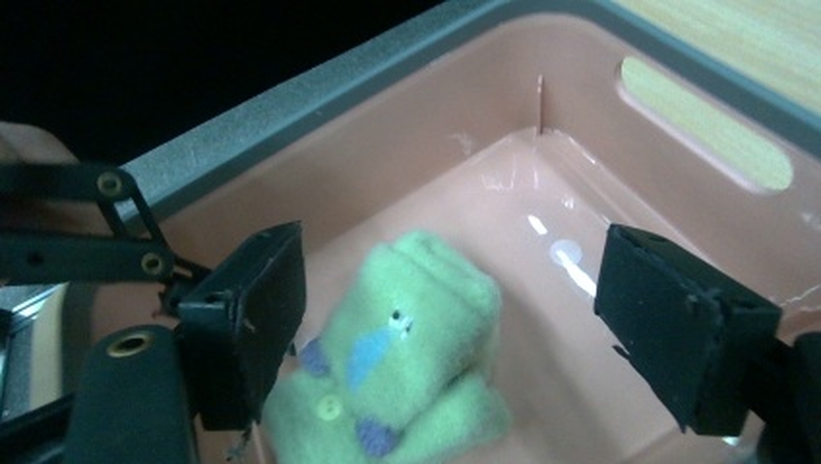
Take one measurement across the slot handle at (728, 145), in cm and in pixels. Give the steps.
Real span: about 8.1 cm
Opposite edges: (620, 78), (789, 184)
Span in pixels = sqrt((789 - 620)^2 + (184 - 78)^2) = 199 px
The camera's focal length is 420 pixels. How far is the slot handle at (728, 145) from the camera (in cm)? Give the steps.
Depth = focal length * real span / span in pixels = 420 * 8.1 / 199 = 17.1 cm
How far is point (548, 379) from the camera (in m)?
0.192
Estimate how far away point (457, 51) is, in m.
0.207
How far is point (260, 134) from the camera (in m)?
0.199
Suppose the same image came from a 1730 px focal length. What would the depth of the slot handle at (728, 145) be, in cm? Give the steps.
Depth = focal length * real span / span in pixels = 1730 * 8.1 / 199 = 70.4 cm
